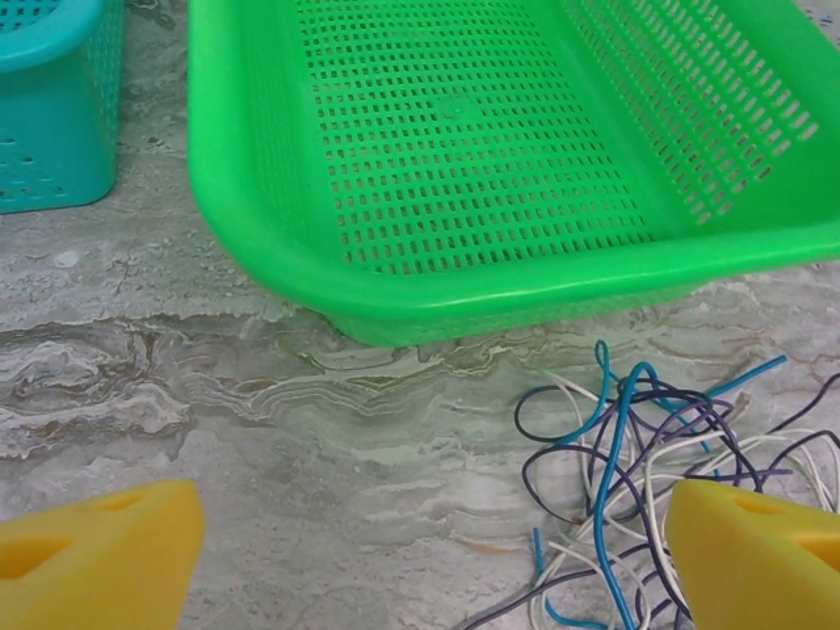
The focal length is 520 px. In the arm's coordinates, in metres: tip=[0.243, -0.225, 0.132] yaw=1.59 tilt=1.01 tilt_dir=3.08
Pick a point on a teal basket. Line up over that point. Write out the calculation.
Teal basket: pixel (59, 45)
Where the gripper would land: (394, 575)
Error right in the picture: about -0.120 m
Error up in the picture: about 0.139 m
Picture right, in the arm's axes = (cos(yaw), sin(yaw)) = (cos(1.59), sin(1.59)) = (-0.019, 1.000)
Picture up, in the arm's axes = (-sin(yaw), cos(yaw)) = (-1.000, -0.019)
Move = error right * picture right + error up * picture up = -0.120 * (-0.019, 1.000) + 0.139 * (-1.000, -0.019) = (-0.137, -0.123) m
Target = tip + move = (0.243, -0.225) + (-0.137, -0.123) = (0.106, -0.348) m
Length of the move = sqrt((-0.137)^2 + (-0.123)^2) = 0.184 m
Lined up to begin with (within 0.02 m)? 0.184 >= 0.02, so no
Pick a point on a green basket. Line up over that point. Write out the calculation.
Green basket: pixel (429, 169)
Where the gripper would land: (394, 575)
Error right in the picture: about 0.010 m
Error up in the picture: about 0.202 m
Picture right, in the arm's axes = (cos(yaw), sin(yaw)) = (cos(1.59), sin(1.59)) = (-0.019, 1.000)
Picture up, in the arm's axes = (-sin(yaw), cos(yaw)) = (-1.000, -0.019)
Move = error right * picture right + error up * picture up = 0.010 * (-0.019, 1.000) + 0.202 * (-1.000, -0.019) = (-0.202, 0.006) m
Target = tip + move = (0.243, -0.225) + (-0.202, 0.006) = (0.041, -0.219) m
Length of the move = sqrt((-0.202)^2 + 0.006^2) = 0.202 m
Lined up to begin with (within 0.02 m)? 0.202 >= 0.02, so no
